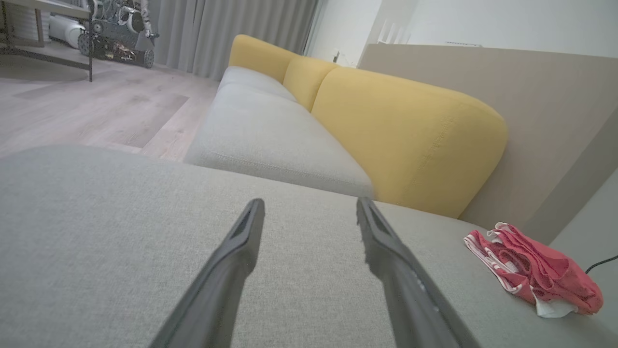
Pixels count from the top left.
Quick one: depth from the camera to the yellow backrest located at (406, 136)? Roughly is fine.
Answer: 30 inches
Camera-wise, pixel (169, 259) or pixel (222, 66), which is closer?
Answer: pixel (169, 259)
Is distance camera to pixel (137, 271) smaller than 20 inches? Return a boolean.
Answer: true
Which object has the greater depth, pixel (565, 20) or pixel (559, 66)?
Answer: pixel (565, 20)
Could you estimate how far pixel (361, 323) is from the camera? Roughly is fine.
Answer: 9 inches
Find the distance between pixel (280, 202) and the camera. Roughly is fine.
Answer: 15 inches
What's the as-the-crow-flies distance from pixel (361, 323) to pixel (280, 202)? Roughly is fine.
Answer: 8 inches
